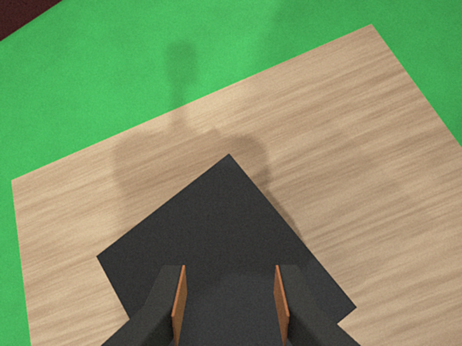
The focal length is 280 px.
> how much do we shift the wrist sideways to center the fingers on the box located at (219, 261)
Tell me briefly.
Approximately 0.6 cm to the left.
> does the gripper need to shift right to line up with point (289, 140)
(Y/N)
Y
> Current distance from fingertips to point (394, 303)? Tell me briefly.
Approximately 19.0 cm.
> how far do my fingers have to go to hit point (88, 4), each way
Tell me briefly.
Roughly 19.1 cm to the left, 13.8 cm up and 35.7 cm forward.
> Tell me the along-axis distance from the gripper's tips to the box located at (219, 261). Tell me briefly.
I'd say 5.3 cm.
